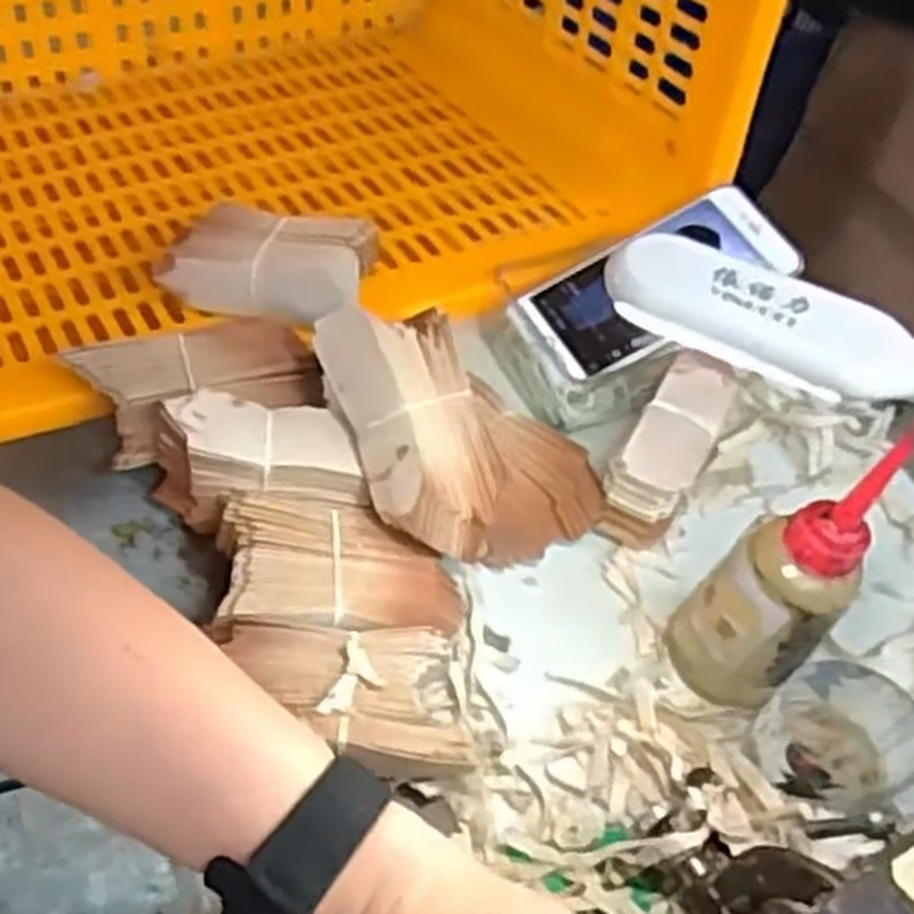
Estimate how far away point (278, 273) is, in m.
0.63
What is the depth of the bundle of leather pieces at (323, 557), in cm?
55.1
